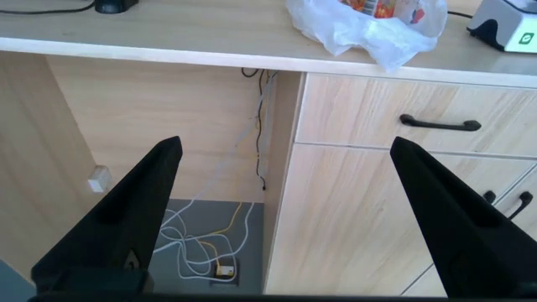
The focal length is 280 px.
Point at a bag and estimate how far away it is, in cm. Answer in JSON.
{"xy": [396, 37], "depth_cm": 36.7}
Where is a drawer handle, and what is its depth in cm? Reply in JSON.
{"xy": [471, 126], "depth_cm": 45.3}
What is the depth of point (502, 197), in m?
0.60
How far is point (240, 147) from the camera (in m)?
1.14
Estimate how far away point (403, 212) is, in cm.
63.4
